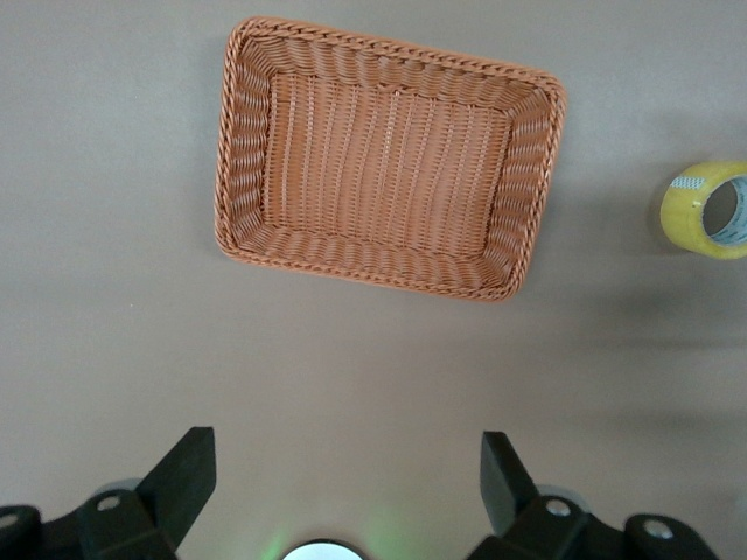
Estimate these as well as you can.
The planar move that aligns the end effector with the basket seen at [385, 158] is 2 cm right and 18 cm up.
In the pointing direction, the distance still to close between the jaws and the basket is 38 cm.
